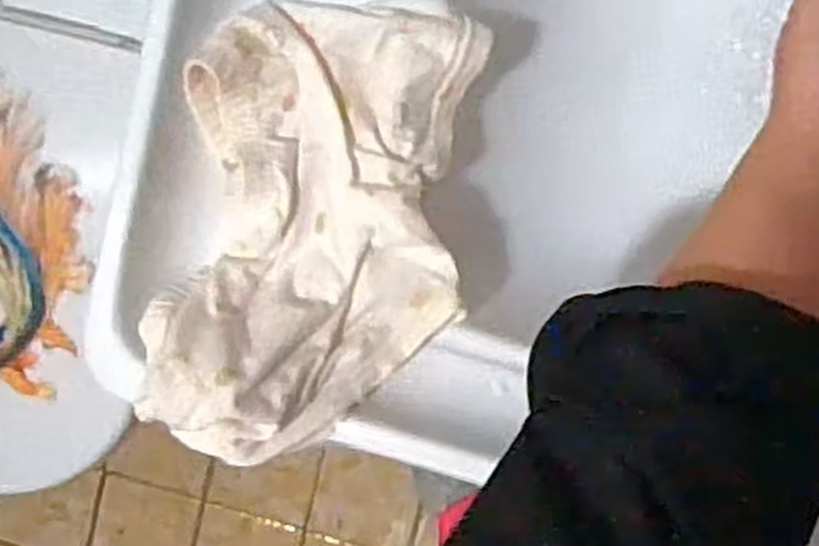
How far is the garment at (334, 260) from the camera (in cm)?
43.3
